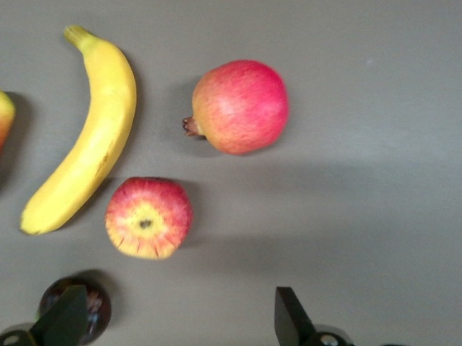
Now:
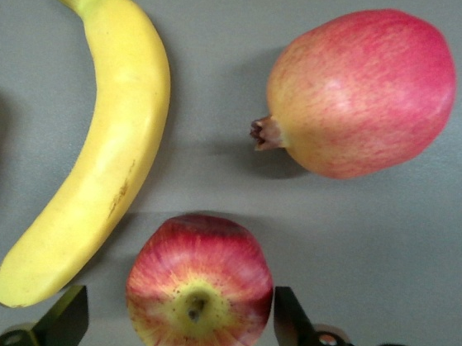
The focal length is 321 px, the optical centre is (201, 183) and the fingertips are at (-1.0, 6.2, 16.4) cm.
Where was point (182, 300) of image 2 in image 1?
[137, 217]
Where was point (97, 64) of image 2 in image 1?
[91, 82]
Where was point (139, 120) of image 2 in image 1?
[115, 117]
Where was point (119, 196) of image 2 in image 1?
[102, 161]
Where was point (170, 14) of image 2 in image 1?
[138, 51]
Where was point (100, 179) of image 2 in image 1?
[91, 151]
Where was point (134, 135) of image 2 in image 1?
[112, 125]
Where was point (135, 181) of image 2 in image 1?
[113, 153]
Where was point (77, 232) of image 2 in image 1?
[76, 184]
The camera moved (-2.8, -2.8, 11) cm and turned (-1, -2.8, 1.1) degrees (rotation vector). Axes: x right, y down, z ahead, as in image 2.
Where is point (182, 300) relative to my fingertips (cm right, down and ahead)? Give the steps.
In image 1: (137, 217)
Lens distortion: small
With the camera's turn undone = (137, 217) rotated by (1, 2.8, -1.1) degrees = (154, 212)
Disparity in y = 212 - 300 = -88 px
Pixels from centre = 212 - 183 = 29 px
Depth = (focal length * move down - pixels from centre * move ahead) / disparity = (321 * (-2.8) - 29 * 11) / (-88) = (-898.8 - 319) / (-88) = -1217.8 / (-88) = 13.8 cm
Right of the camera = (x - centre x) * depth / focal length = (182 - 201) * 13.8 / 321 = -0.8 cm
Down from the camera = (y - centre y) * depth / focal length = (300 - 183) * 13.8 / 321 = 5.0 cm
From the fingertips = (right, down, depth) - fingertips = (-0.8, 5.0, 13.8) - (-1.0, 6.2, 16.4) = (0.2, -1.2, -2.6) cm
Is that point where the fingertips would close? maybe
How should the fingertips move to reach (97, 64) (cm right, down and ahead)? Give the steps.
In image 1: (91, 82)
Lens distortion: small
With the camera's turn undone = (91, 82) rotated by (1, 2.8, -1.1) degrees = (106, 79)
Disparity in y = 79 - 64 = 15 px
Pixels from centre = 79 - 183 = -104 px
Depth = (focal length * move down - pixels from centre * move ahead) / disparity = (321 * (-2.8) - (-104) * 11) / 15 = (-898.8 - (-1144)) / 15 = 245.2 / 15 = 16.3 cm
Right of the camera = (x - centre x) * depth / focal length = (97 - 201) * 16.3 / 321 = -5.3 cm
Down from the camera = (y - centre y) * depth / focal length = (64 - 183) * 16.3 / 321 = -6.0 cm
From the fingertips = (right, down, depth) - fingertips = (-5.3, -6.0, 16.3) - (-1.0, 6.2, 16.4) = (-4.3, -12.2, -0.1) cm
Is that point where the fingertips would close? no
